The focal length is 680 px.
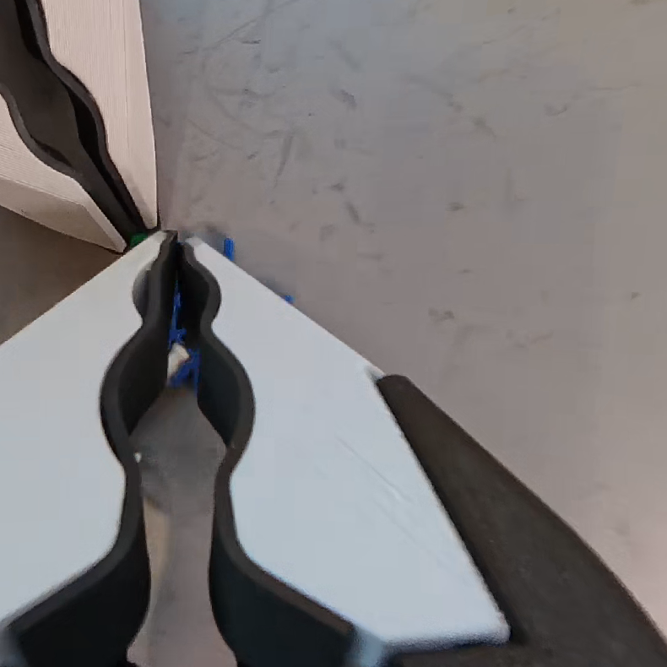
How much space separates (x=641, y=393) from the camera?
169 millimetres

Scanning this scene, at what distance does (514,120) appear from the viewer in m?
0.169

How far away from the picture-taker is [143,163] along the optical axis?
0.472ft

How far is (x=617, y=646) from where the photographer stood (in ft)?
0.235

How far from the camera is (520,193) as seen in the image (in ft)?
0.553

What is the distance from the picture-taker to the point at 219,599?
77 mm

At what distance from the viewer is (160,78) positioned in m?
0.164
